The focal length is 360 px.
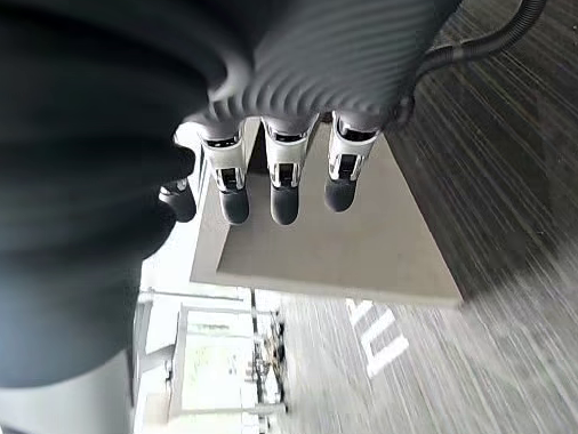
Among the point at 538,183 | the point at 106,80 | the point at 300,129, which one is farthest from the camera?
the point at 538,183

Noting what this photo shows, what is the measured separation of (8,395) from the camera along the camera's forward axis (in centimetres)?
5.7

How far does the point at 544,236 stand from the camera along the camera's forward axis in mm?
654

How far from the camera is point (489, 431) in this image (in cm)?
69.3

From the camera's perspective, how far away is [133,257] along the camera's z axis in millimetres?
64

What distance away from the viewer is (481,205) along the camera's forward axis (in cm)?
79.4

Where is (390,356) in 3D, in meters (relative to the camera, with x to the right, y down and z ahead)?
(0.287, 0.400, 1.017)

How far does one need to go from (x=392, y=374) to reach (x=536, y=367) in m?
0.429

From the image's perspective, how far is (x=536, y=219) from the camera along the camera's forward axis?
673 mm

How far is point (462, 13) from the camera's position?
74.7 centimetres

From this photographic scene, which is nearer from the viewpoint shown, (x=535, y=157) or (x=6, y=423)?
(x=6, y=423)

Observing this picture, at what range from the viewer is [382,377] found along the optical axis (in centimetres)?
103.8

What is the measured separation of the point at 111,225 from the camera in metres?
0.059

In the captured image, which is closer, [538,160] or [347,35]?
[347,35]

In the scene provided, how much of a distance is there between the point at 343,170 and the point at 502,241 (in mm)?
694

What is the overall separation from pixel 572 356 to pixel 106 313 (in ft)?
2.409

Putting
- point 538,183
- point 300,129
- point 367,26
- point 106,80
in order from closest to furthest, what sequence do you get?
point 106,80 → point 367,26 → point 300,129 → point 538,183

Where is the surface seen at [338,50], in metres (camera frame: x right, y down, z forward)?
(0.010, -0.035, 0.082)

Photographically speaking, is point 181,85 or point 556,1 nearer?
point 181,85

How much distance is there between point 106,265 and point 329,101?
66 millimetres

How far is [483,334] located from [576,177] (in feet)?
1.087

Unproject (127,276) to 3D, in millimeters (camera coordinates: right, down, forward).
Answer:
(-30, 11, 65)

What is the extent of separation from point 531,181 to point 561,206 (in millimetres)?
76
